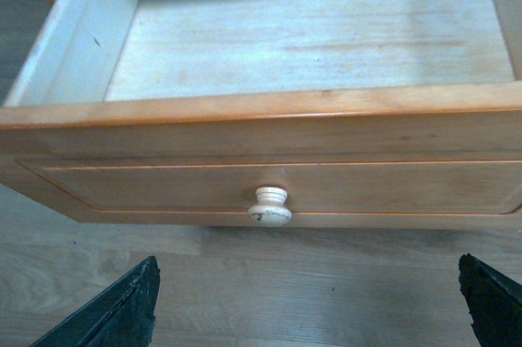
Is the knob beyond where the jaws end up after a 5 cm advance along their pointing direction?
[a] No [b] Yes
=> b
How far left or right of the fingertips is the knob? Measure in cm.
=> Left: 1.0 cm.
